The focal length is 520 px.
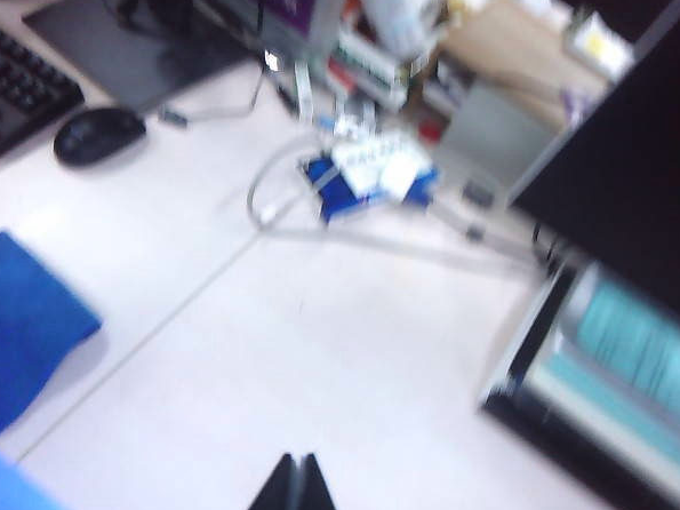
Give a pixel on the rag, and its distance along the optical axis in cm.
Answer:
(25, 321), 50.6 cm

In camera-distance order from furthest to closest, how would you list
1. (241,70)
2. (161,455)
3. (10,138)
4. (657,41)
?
(241,70), (10,138), (161,455), (657,41)

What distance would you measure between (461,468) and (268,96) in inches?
21.95

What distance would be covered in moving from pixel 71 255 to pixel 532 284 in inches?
22.47

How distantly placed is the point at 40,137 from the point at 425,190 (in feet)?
1.59

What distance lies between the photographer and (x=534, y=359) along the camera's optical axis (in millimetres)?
573

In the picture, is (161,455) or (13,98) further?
(13,98)

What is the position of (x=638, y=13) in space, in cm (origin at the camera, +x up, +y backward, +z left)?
(30.1, -64.6, -37.1)

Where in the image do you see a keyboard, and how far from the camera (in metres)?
(14,82), 0.621 metres

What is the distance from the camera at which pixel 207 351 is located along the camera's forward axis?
1.813ft

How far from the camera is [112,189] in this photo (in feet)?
2.05

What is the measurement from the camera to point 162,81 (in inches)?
28.23

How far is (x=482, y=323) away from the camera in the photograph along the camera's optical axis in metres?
0.66

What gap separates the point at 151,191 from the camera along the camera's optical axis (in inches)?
25.00

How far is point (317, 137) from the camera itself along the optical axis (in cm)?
74.7

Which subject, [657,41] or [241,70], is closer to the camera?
[657,41]

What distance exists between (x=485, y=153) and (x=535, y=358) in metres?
0.28

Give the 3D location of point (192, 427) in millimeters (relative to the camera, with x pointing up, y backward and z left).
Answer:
(-168, -511, 144)

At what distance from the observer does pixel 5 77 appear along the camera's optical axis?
0.62 metres
